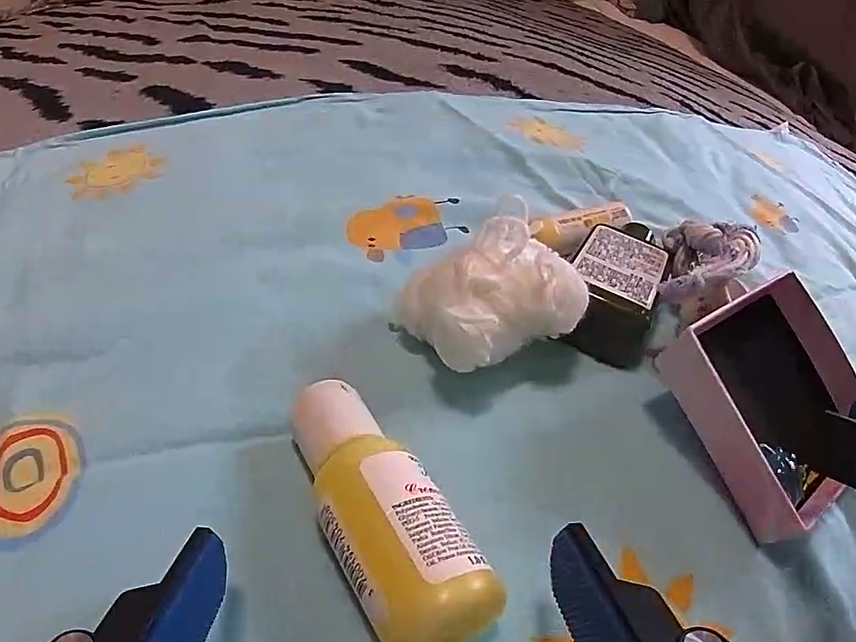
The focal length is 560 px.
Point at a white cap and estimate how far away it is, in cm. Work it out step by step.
Pixel: (333, 419)
Edge pixels: (294, 439), (362, 400)
Span in the image = sqrt((362 - 294)^2 + (439 - 400)^2) = 78 px
Actual span ≈ 2.2 cm
Distance = focal length * actual span / span in the image = 560 * 2.2 / 78 = 15.8 cm
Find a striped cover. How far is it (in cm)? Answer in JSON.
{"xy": [346, 47], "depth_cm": 49.9}
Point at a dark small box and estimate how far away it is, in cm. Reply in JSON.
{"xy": [617, 290], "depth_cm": 19.3}
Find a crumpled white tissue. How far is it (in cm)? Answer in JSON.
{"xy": [487, 303], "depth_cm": 17.2}
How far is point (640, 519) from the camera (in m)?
0.154
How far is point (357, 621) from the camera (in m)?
0.129
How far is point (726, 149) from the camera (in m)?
0.419
